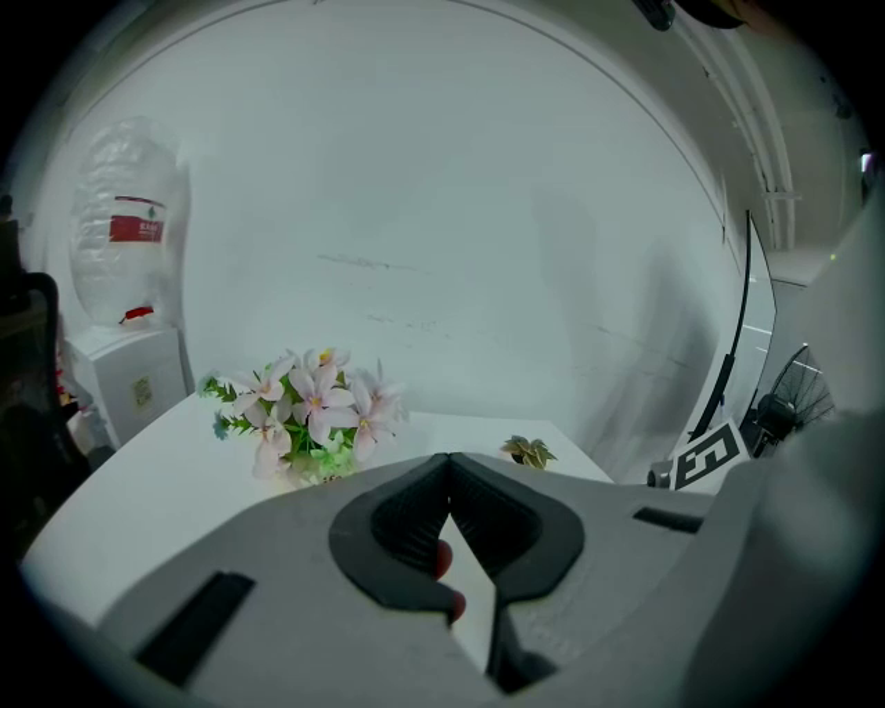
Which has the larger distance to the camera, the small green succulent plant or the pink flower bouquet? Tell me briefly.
Farther: the small green succulent plant

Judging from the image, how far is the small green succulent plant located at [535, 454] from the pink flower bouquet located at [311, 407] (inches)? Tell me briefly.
13 inches

